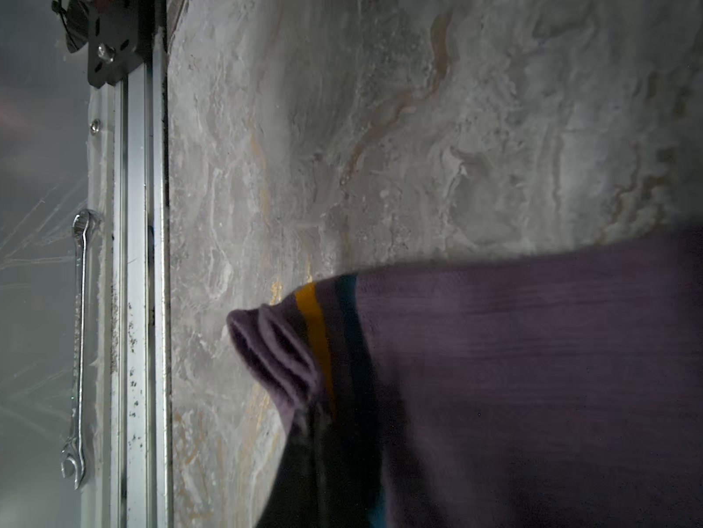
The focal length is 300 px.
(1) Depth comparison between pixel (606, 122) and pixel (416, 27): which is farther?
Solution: pixel (416, 27)
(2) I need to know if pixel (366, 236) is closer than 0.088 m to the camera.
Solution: no
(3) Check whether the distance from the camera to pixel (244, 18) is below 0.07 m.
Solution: no
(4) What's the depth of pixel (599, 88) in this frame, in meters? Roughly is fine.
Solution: 0.10 m
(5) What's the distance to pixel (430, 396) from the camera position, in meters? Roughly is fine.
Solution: 0.11 m
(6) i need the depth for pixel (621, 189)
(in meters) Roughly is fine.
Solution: 0.10 m
